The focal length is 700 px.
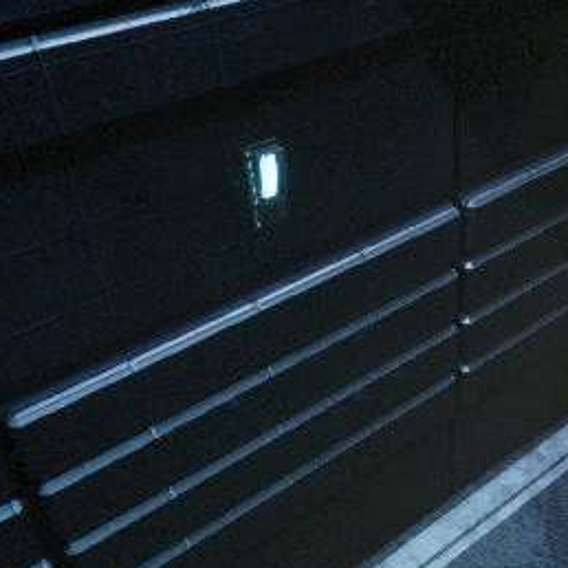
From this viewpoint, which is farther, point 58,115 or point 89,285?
point 89,285

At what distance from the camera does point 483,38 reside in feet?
27.1

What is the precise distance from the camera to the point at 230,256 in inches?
294

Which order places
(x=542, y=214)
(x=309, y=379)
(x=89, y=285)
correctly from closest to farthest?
(x=89, y=285) < (x=309, y=379) < (x=542, y=214)

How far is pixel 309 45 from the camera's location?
6.70m

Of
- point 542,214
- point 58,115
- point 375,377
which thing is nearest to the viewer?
point 58,115

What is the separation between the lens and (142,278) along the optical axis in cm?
698

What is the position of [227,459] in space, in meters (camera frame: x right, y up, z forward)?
(-0.65, -2.09, 8.48)

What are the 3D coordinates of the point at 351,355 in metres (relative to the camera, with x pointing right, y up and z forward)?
(0.87, -0.90, 8.91)

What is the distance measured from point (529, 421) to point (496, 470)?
3.56 ft

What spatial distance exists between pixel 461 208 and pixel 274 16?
4004 mm

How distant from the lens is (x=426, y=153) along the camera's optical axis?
8.49 meters

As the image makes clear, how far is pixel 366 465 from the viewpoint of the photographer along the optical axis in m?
10.1

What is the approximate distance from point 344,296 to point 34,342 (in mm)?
3544

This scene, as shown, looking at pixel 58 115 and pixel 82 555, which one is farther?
pixel 82 555

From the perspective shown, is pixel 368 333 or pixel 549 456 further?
pixel 549 456

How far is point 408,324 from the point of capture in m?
9.32

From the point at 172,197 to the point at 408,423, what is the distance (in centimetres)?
536

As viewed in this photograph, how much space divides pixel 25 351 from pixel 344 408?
428 centimetres

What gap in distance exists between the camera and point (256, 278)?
7.80 meters

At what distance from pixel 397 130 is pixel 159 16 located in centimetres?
328

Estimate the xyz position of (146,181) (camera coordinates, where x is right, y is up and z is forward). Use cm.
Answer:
(-126, 95, 658)

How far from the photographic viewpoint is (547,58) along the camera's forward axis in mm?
9035
